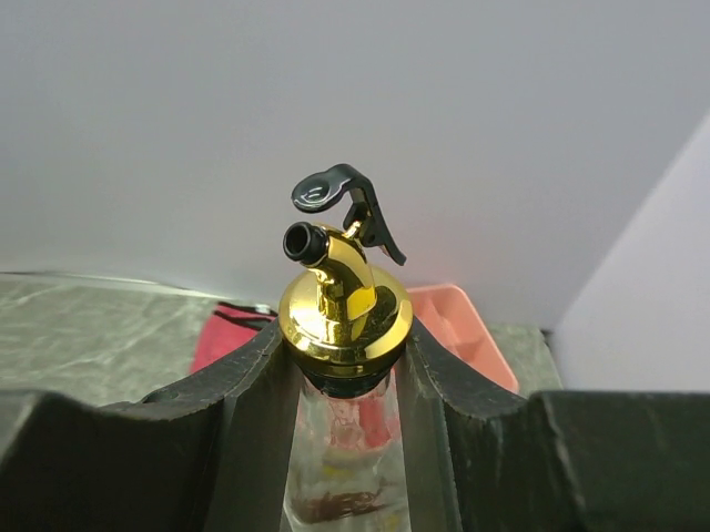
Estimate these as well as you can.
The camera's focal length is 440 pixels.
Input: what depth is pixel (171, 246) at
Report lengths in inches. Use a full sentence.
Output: From where the picture was taken, pixel (171, 246) is about 30 inches away.
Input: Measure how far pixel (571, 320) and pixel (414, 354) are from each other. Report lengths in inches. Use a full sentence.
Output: In the real scene, pixel (571, 320) and pixel (414, 354) are separated by 33 inches, point to point.
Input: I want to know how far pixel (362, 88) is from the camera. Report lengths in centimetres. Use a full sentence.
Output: The range from the camera to pixel (362, 88) is 57 centimetres.
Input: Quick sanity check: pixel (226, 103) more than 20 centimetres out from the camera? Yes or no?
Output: Yes.
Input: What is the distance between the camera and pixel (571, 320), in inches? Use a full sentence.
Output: From the lens, pixel (571, 320) is about 33 inches away.
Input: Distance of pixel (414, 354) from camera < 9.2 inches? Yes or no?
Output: Yes.
